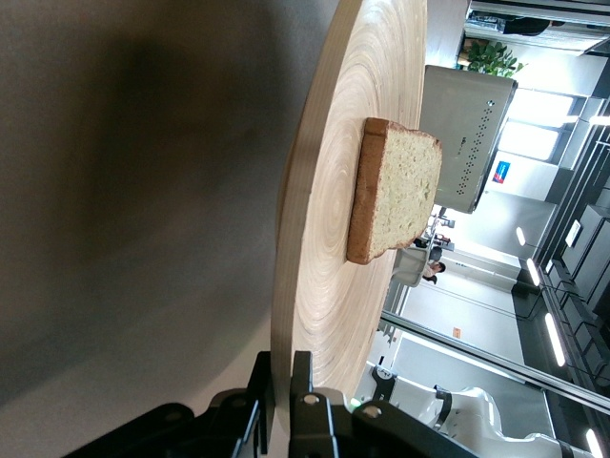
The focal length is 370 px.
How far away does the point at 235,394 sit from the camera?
0.395 feet

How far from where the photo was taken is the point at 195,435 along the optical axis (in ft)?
0.344

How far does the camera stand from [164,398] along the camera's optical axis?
24.2cm

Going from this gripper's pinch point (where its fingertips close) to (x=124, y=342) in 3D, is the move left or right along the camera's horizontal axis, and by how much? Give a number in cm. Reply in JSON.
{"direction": "left", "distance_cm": 8.5}

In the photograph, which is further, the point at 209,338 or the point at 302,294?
the point at 209,338

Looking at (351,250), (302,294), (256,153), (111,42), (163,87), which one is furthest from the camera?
(256,153)

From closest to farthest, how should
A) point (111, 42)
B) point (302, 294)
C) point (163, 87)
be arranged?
point (111, 42), point (163, 87), point (302, 294)

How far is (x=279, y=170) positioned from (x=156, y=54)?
5.88 inches

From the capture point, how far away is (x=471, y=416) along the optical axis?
0.802m

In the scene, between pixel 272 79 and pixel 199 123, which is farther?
pixel 272 79

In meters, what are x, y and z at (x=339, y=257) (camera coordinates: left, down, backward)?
(-0.020, 0.015, -0.228)

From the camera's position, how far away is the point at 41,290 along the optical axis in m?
0.141

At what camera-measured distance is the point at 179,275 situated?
0.699ft

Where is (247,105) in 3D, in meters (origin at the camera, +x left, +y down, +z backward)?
(0.037, -0.078, -0.226)

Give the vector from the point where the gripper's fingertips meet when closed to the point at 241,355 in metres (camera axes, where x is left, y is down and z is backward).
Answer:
(0.051, 0.051, -0.177)

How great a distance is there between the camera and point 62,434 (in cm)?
17.3

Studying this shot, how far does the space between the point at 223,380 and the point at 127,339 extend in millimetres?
151

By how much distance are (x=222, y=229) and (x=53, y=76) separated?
134 mm

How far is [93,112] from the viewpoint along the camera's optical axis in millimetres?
136

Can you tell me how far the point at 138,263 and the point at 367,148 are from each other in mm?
138

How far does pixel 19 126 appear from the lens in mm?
117

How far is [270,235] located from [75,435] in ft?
0.612

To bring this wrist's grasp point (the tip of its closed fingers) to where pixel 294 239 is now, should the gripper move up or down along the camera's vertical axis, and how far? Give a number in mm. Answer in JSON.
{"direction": "up", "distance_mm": 60}

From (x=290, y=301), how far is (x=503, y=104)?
2.057 ft

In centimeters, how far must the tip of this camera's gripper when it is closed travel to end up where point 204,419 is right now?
5.4

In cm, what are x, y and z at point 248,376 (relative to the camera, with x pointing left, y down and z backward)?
(6.1, 14.5, -37.4)

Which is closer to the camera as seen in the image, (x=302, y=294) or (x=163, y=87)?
(x=163, y=87)
